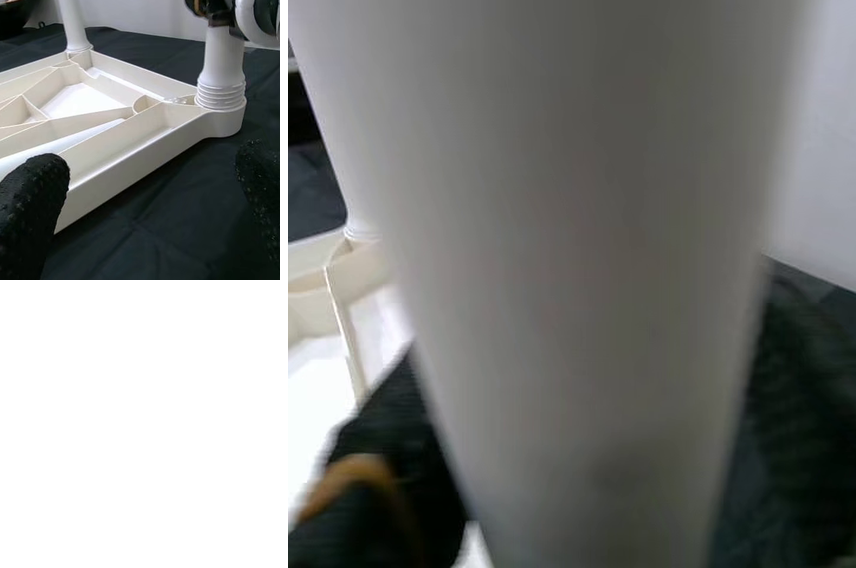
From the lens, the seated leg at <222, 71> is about 0.26 m away.
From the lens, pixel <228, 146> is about 0.27 m away.
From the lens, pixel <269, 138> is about 0.27 m away.
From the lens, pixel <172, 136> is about 0.25 m away.
